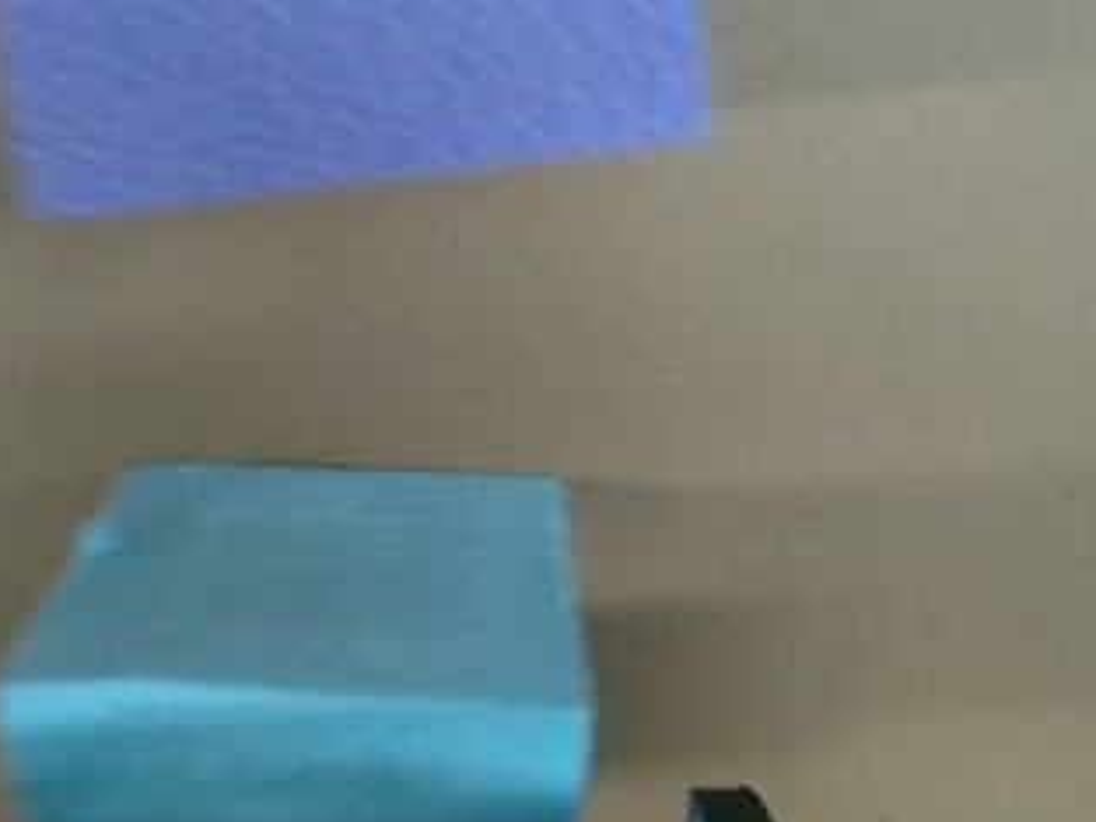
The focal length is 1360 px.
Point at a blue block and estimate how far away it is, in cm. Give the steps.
Position in the image: (292, 708)
Endpoints: (15, 800), (571, 821)
Apparent size = sqrt((571 - 15)**2 + (821 - 800)**2) = 556 px
True size ~ 5.5 cm
Depth = focal length * true size / apparent size = 1360 * 5.5 / 556 = 13.5 cm
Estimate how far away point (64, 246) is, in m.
0.174
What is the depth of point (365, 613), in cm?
14.6
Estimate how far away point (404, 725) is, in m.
0.129
